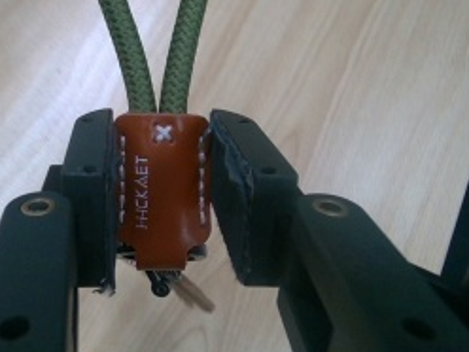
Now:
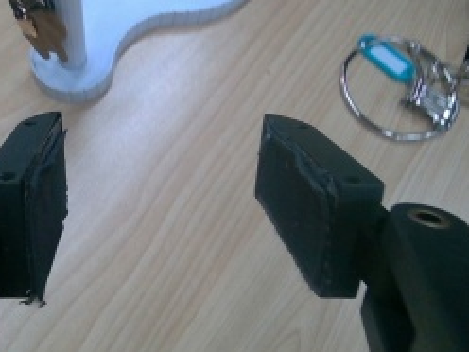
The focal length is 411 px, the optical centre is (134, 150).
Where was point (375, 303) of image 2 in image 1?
on the gripper
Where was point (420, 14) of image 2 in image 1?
out of view
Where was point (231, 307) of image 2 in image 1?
hidden
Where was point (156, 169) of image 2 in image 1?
[88, 36]
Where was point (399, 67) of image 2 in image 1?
out of view
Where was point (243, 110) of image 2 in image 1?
out of view
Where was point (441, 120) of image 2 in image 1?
out of view
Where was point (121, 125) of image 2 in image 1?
out of view
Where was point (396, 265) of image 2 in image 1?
on the gripper
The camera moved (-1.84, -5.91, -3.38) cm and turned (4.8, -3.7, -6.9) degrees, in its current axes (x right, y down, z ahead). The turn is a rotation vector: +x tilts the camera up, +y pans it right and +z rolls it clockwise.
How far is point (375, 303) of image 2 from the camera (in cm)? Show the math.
Match in image 1: it moves with the camera, so can't triangulate
Depth by eye ≈ 7.4 cm
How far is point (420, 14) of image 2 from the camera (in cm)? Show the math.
Match in image 1: out of view, so can't triangulate
Depth by eye ≈ 34.0 cm
